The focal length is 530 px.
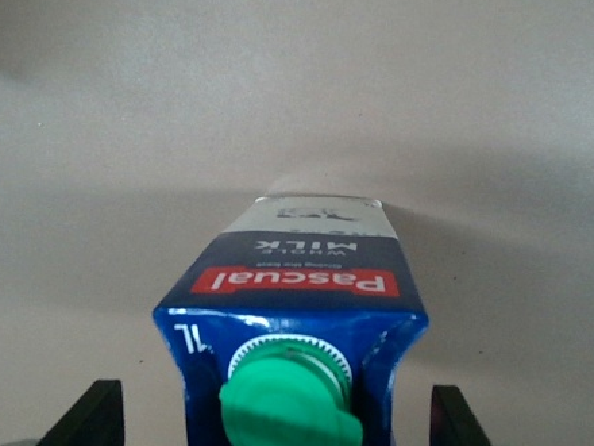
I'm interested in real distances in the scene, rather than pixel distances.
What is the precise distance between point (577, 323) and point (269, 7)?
266 millimetres

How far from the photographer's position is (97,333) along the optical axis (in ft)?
1.127

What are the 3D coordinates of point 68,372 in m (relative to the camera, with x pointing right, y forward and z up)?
(-0.152, 0.351, -0.099)

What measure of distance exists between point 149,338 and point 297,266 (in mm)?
213

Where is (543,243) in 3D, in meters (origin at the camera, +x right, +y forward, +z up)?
(0.149, 0.311, -0.013)

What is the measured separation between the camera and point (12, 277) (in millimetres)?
340

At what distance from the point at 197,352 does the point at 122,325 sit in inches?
9.01

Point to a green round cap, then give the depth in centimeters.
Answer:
(286, 410), 12.3 centimeters

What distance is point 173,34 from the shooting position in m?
0.303

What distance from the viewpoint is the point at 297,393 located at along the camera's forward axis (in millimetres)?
122

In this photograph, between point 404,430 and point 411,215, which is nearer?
point 411,215

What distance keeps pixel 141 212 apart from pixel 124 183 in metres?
0.021

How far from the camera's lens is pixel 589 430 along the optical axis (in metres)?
0.332

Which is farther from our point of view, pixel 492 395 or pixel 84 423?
pixel 492 395

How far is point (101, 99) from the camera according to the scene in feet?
1.028

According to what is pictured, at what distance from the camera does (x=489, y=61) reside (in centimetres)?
29.3

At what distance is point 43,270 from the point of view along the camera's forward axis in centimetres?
33.8

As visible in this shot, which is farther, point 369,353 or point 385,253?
point 385,253
